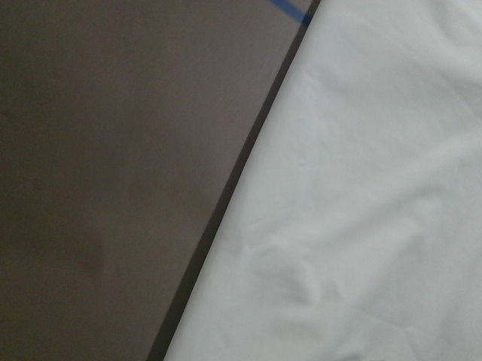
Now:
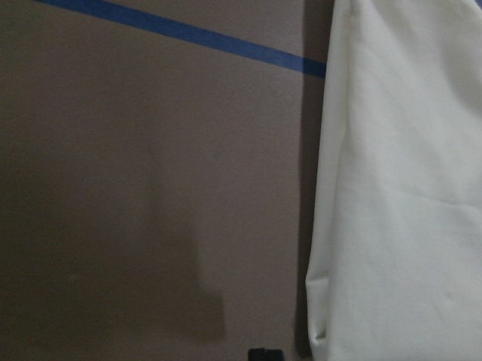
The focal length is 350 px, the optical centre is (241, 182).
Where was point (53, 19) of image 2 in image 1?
out of view
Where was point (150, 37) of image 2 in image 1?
out of view
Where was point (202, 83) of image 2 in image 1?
out of view
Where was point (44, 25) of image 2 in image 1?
out of view
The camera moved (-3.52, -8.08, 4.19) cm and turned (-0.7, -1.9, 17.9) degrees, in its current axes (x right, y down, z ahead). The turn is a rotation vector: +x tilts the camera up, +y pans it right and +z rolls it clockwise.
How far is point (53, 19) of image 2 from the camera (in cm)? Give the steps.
In image 1: out of view, so can't triangulate
Depth ≈ 17.2 cm
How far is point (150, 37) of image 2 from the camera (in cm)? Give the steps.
In image 1: out of view, so can't triangulate
Depth ≈ 18.6 cm
